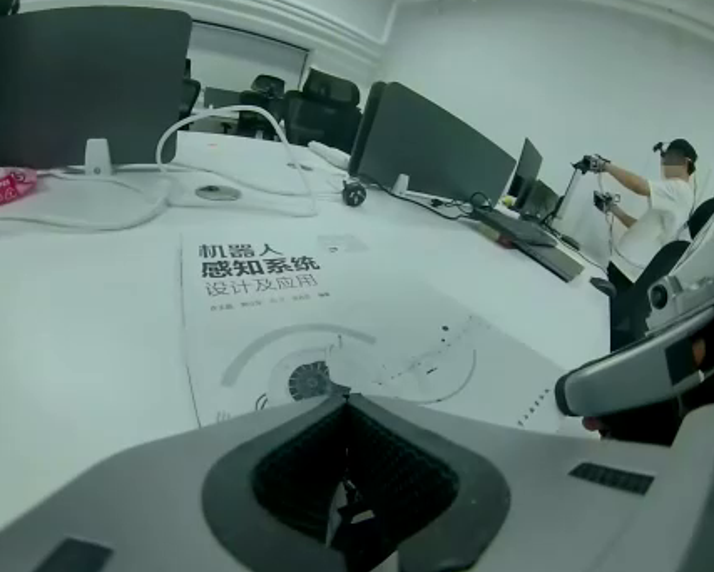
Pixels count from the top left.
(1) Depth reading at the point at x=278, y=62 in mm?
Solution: 2491mm
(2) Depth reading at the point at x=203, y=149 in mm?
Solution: 515mm
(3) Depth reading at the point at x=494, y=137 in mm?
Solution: 2069mm
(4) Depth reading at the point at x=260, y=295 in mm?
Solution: 164mm
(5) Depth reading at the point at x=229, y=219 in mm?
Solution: 258mm
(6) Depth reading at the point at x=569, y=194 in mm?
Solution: 1207mm
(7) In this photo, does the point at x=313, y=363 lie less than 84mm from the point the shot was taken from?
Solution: No
